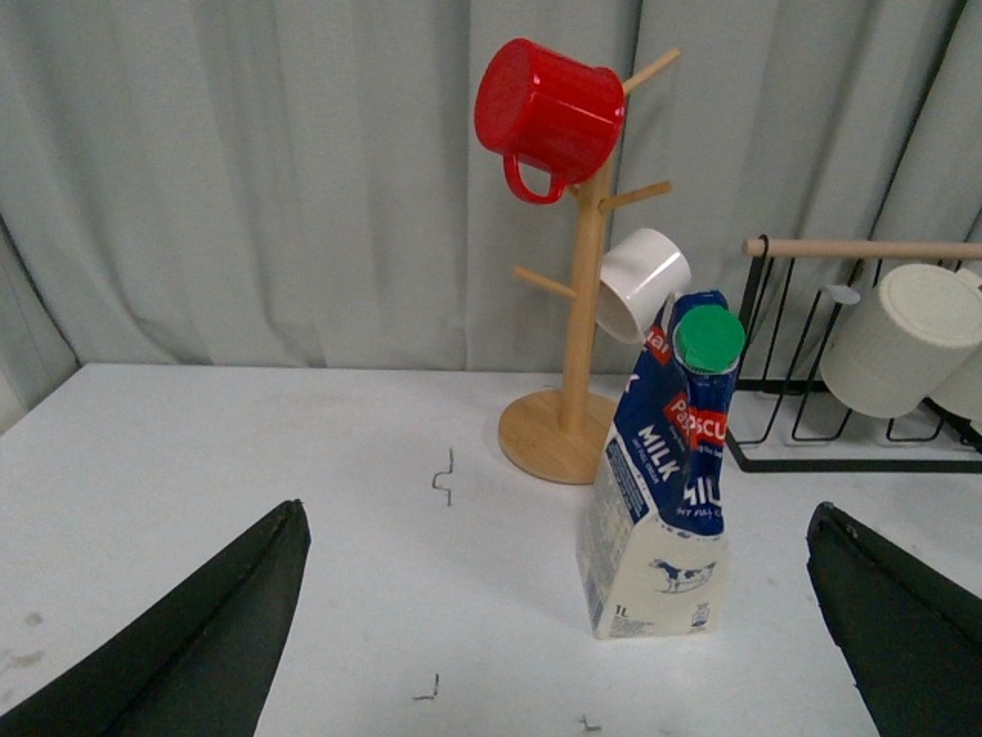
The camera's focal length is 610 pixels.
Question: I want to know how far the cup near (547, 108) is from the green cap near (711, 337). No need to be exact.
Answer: The 3D distance between the cup near (547, 108) and the green cap near (711, 337) comes to 17 cm.

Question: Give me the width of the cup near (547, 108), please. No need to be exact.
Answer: The breadth of the cup near (547, 108) is about 9 cm.

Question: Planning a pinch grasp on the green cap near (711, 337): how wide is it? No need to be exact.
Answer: The estimated width of the green cap near (711, 337) is 3 cm.

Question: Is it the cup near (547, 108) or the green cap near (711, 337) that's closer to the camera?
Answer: Of the cup near (547, 108) and the green cap near (711, 337), the one in front from the camera's view is the green cap.

